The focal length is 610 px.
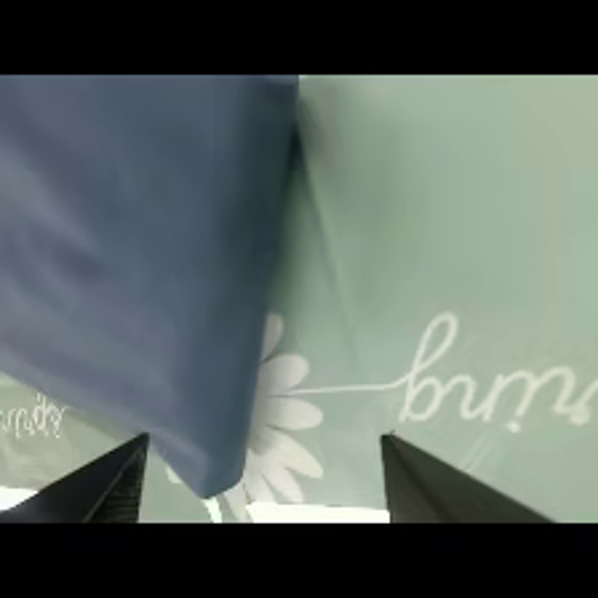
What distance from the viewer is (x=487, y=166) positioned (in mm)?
187

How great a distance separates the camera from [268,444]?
11.04 inches

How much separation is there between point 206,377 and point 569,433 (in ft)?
0.45

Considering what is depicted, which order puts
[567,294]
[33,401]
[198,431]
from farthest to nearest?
[33,401], [198,431], [567,294]

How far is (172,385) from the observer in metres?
0.27

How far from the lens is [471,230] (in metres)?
0.20

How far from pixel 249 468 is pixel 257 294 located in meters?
0.10

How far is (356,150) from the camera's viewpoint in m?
0.21

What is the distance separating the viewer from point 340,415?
250 millimetres

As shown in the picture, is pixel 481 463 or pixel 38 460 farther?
pixel 38 460

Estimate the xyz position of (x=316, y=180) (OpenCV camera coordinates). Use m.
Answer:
(0.021, -0.055, 0.222)

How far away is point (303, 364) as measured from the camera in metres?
0.25

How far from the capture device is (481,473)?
0.719 ft

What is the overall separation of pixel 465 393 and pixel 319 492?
0.09m

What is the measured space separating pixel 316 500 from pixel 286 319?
0.09 metres

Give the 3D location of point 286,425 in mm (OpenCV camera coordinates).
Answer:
(12, 41, 270)

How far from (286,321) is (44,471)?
0.819 feet

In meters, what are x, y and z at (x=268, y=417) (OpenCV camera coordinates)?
(0.004, 0.039, 0.275)

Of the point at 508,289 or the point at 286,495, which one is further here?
the point at 286,495

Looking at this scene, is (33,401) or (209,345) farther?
(33,401)

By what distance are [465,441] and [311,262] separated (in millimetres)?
87

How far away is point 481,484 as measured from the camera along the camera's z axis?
0.502 feet

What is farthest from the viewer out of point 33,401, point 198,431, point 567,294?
point 33,401
